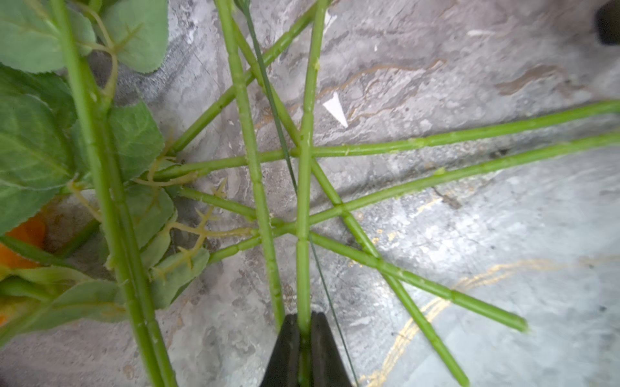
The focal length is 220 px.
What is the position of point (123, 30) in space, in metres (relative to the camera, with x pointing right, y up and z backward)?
(-0.089, 0.077, -0.106)

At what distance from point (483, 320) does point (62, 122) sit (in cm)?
21.8

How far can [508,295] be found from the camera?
11.2 cm

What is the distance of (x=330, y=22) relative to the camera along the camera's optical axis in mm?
119

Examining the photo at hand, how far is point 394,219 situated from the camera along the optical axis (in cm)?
11.7

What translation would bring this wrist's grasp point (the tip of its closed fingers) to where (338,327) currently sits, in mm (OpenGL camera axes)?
(19, -17, -25)

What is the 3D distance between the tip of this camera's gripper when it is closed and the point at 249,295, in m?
0.043

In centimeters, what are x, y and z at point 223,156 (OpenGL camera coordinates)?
(-4.7, 2.2, -12.5)

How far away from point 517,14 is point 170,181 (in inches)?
7.68

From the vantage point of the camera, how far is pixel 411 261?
0.116 metres

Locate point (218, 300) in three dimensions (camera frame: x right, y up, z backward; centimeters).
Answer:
(-5.0, -5.6, -12.6)

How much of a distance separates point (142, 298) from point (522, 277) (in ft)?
0.611

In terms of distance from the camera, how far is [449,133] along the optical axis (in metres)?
0.111

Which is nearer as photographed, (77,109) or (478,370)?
(77,109)

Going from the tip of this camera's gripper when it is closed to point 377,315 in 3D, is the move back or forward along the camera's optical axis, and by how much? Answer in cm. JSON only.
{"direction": "forward", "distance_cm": 2.3}

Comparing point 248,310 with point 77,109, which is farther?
point 248,310

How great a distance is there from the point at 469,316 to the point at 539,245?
1.92 inches

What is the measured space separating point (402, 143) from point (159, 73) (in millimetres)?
144

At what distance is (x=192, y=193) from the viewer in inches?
4.70

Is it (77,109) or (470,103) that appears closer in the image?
(77,109)

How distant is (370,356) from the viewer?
0.119 meters

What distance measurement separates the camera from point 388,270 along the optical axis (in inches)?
4.22

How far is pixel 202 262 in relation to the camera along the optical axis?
0.346 ft

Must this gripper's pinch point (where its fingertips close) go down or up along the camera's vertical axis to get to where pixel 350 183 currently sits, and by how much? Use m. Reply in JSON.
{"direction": "up", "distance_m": 0.058}

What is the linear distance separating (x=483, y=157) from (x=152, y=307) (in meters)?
0.178
